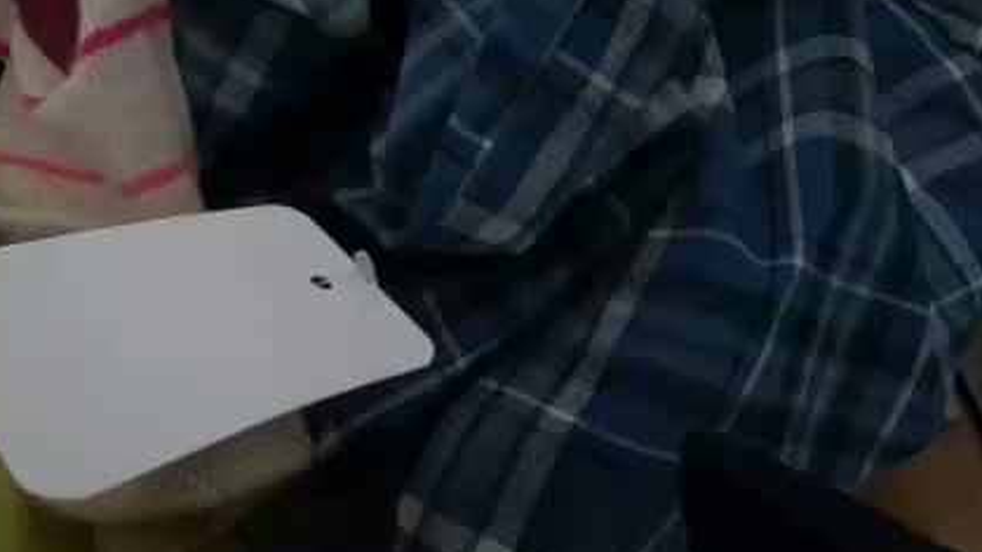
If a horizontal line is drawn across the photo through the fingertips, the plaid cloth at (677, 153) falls above it.
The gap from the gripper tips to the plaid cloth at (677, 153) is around 5.8 cm.
